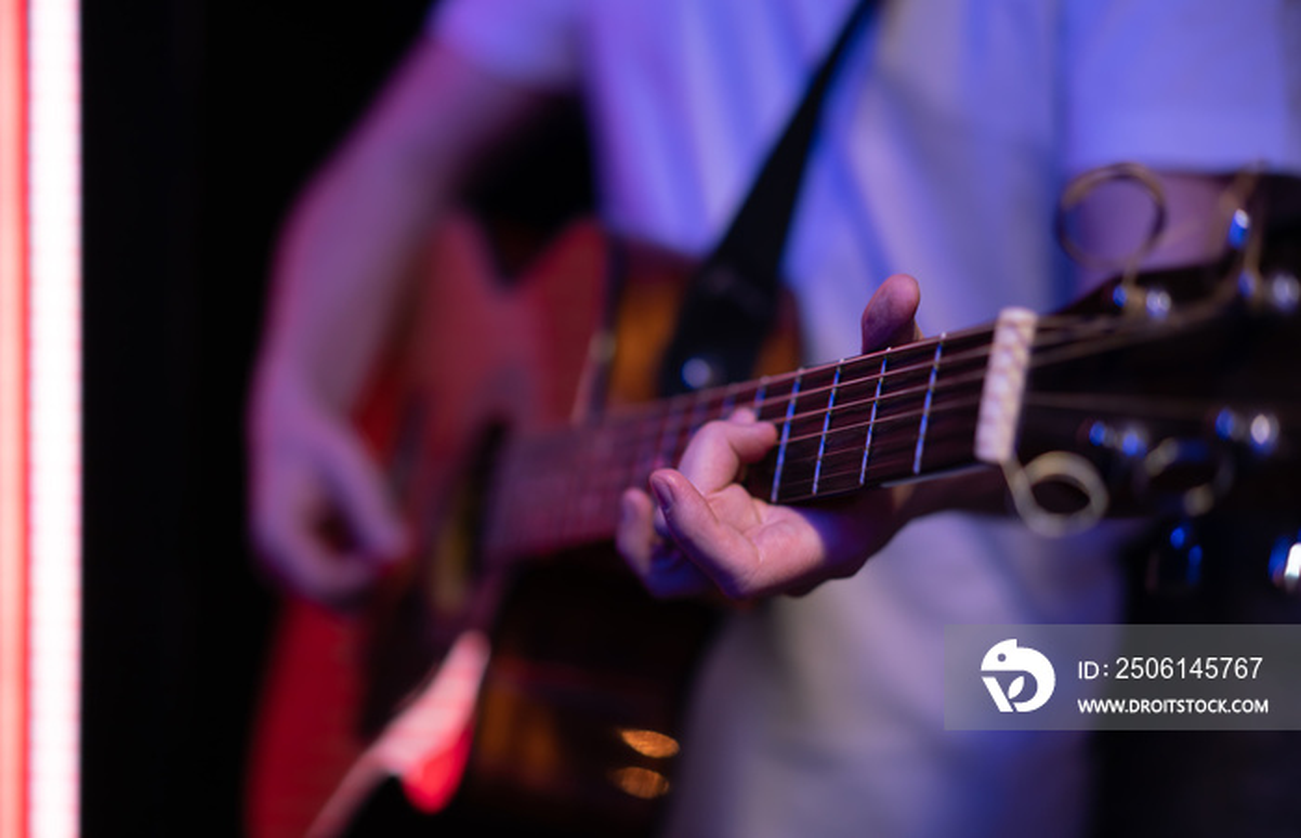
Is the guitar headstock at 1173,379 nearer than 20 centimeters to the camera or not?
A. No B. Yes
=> A. No
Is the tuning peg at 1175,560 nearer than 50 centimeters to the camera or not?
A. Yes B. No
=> A. Yes
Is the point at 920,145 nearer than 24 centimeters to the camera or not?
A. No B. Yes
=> A. No
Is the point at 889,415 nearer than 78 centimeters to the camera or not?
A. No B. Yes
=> B. Yes
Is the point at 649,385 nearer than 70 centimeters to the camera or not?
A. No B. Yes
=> B. Yes
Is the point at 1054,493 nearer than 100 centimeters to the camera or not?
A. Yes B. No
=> A. Yes
